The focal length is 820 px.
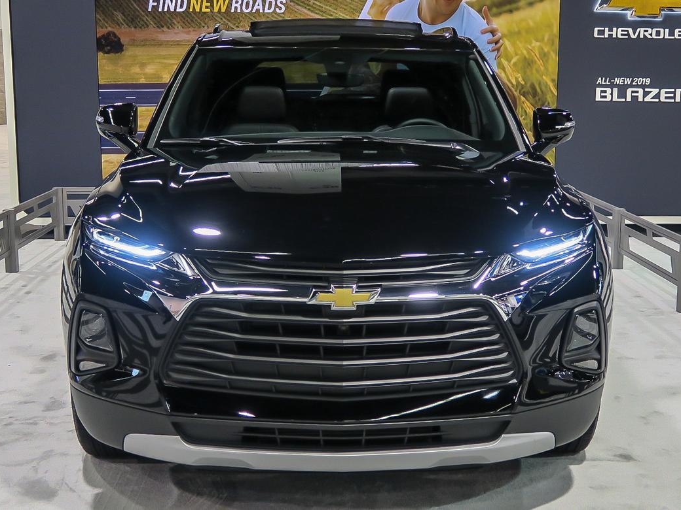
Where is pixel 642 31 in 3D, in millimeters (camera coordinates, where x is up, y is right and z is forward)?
(2083, 2806, 7647)

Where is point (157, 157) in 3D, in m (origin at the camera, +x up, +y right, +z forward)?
(0.34, -0.63, 2.83)

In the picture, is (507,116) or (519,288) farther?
(507,116)

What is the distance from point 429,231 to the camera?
220cm

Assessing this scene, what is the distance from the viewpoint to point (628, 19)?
7.63m

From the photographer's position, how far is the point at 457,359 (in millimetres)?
2118

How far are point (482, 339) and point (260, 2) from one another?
242 inches

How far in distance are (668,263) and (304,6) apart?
3.95 metres

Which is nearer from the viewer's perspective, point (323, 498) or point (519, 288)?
point (519, 288)

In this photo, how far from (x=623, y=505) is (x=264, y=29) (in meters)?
2.34

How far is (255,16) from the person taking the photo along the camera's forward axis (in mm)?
7627

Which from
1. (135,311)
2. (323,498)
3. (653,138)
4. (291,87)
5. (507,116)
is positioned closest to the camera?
(135,311)

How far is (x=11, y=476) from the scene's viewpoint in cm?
280

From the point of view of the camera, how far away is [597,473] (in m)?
2.85

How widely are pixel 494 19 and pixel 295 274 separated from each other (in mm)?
6126

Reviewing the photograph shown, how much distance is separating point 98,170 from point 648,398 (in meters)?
5.70

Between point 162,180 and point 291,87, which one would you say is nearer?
point 162,180

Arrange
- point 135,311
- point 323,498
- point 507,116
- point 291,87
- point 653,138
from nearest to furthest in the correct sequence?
point 135,311 < point 323,498 < point 507,116 < point 291,87 < point 653,138

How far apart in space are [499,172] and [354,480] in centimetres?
112

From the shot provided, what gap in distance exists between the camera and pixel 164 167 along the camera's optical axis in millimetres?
2649

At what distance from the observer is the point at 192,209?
89.6 inches

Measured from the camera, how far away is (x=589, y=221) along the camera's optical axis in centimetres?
243

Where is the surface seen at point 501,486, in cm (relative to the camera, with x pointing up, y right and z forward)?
(-77, 54, 273)
